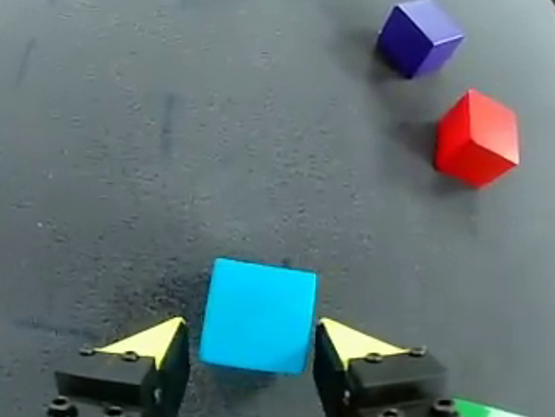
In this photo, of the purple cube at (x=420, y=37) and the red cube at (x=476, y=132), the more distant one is the purple cube.
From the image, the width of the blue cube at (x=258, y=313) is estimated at 30mm.
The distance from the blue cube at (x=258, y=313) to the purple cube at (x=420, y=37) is 147mm.
